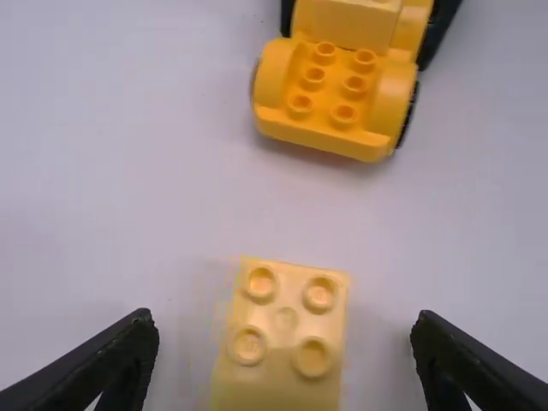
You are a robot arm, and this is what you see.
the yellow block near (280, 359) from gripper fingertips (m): 0.013
